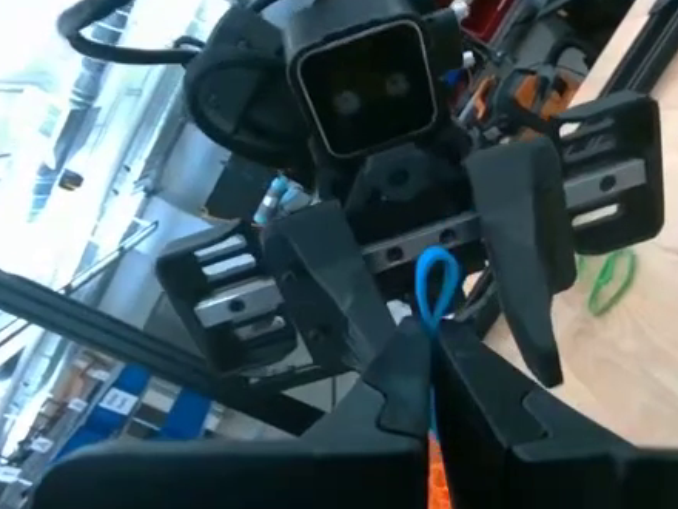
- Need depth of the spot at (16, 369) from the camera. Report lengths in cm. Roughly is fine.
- Somewhere near 405 centimetres.
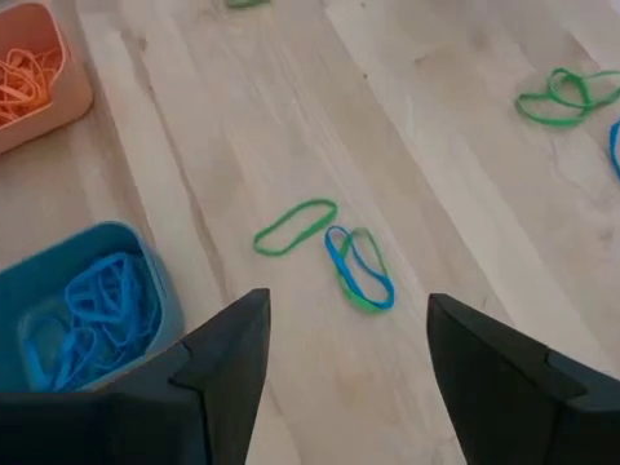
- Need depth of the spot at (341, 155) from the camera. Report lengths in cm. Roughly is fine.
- Somewhere near 37 centimetres.
